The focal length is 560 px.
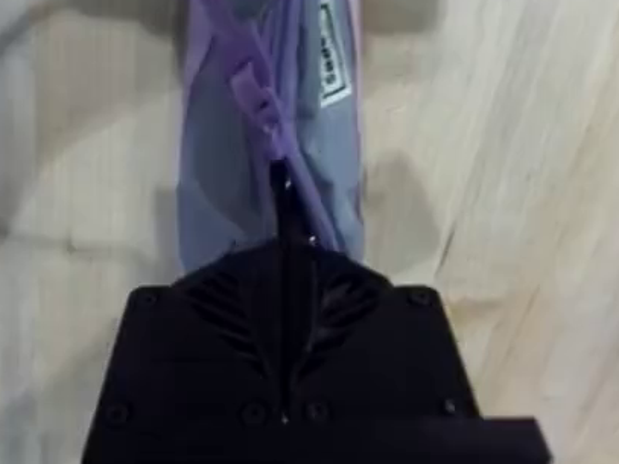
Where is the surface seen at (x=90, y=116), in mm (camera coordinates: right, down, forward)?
(-108, -57, 267)

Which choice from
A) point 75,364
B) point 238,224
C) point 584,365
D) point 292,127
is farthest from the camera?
point 584,365

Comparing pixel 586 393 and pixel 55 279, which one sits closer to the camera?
pixel 55 279

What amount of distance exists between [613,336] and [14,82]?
0.387 metres

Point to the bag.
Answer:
[272, 134]

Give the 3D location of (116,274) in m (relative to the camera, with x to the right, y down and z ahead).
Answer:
(-0.108, 0.024, 0.305)

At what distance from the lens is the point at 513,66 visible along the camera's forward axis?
0.289m

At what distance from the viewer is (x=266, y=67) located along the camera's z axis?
0.195 m

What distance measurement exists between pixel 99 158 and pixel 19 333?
11.8 cm

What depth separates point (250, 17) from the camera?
0.663ft

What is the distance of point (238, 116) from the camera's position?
210 mm

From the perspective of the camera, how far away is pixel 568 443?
0.416 metres

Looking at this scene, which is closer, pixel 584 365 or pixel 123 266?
pixel 123 266

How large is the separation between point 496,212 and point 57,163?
24.0 cm

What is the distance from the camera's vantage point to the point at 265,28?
7.80 inches

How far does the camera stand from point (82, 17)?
0.813 feet

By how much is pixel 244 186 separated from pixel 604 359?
297 mm

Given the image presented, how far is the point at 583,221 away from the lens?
1.101 ft
